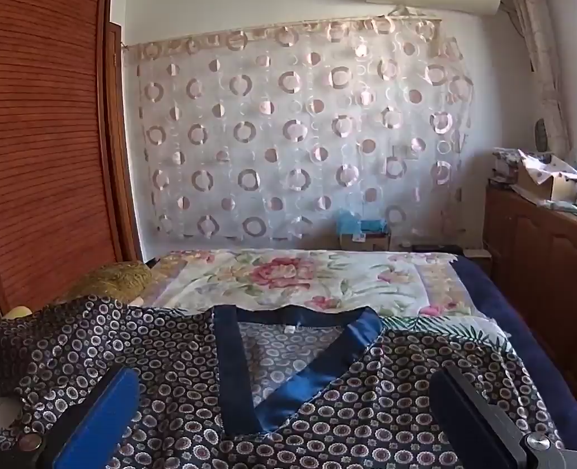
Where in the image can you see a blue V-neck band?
[286,392]

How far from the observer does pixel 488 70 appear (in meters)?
1.682

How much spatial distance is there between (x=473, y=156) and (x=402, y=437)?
1991mm

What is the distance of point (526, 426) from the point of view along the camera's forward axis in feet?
0.683

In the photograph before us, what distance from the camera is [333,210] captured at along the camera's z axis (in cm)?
206.4

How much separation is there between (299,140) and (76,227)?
4.356 feet

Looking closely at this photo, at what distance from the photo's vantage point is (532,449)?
53 millimetres

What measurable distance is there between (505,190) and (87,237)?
6.743 feet

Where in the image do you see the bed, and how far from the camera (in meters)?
[314, 280], 1.211 meters

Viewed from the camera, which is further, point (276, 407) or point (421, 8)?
point (421, 8)

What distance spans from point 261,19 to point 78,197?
1499mm

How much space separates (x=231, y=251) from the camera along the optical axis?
1.549 metres

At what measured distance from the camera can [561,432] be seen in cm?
41.1

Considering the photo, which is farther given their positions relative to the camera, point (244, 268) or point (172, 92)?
point (172, 92)

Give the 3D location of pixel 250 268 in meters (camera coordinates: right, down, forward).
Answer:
(-0.149, 0.134, 1.355)

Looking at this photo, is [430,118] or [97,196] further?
[430,118]

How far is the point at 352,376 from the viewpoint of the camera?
328 millimetres

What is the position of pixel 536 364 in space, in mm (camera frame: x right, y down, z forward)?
(591, 289, 624)

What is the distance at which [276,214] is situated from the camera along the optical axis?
6.950 feet
